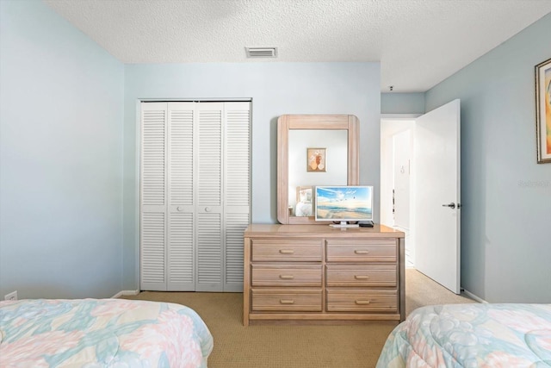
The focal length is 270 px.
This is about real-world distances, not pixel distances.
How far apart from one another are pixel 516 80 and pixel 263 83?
229 centimetres

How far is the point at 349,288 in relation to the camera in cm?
227

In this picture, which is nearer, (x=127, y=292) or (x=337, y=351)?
(x=337, y=351)

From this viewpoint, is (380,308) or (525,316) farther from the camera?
(380,308)

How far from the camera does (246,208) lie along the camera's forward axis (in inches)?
117

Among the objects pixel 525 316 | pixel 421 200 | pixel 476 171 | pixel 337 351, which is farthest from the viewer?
pixel 421 200

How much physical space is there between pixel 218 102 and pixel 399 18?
1.85 meters

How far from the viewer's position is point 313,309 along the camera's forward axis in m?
2.27

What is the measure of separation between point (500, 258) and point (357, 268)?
144 centimetres

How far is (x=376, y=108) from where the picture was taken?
2846 millimetres

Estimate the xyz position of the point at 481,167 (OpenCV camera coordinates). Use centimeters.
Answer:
(210, -17, 279)

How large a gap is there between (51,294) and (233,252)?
1543mm

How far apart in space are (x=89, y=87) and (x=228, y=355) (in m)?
2.52

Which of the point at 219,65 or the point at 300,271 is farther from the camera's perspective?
the point at 219,65

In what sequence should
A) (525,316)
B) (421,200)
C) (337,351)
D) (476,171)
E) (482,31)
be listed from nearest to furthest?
(525,316), (337,351), (482,31), (476,171), (421,200)

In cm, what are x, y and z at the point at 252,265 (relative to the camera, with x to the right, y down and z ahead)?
(-19, 68, 228)

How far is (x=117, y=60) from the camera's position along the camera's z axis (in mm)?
2844

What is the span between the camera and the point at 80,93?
7.66 ft

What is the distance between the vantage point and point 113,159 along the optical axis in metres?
2.79

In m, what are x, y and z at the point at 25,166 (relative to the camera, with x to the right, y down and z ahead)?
(-1.68, -0.12, 1.84)

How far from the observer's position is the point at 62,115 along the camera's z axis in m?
2.14

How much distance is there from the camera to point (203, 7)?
2031 mm

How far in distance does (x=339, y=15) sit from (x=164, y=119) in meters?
2.01
